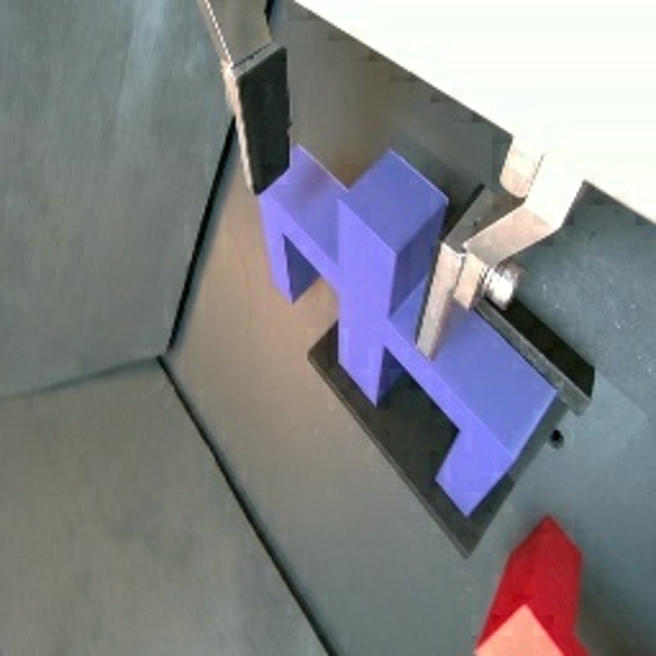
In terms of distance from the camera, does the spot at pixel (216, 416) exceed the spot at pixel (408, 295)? Yes.
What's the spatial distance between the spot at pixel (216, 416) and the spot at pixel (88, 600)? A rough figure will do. 15 centimetres.
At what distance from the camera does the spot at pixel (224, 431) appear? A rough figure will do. 36 centimetres.
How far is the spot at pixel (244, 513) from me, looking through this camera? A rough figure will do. 34 centimetres.
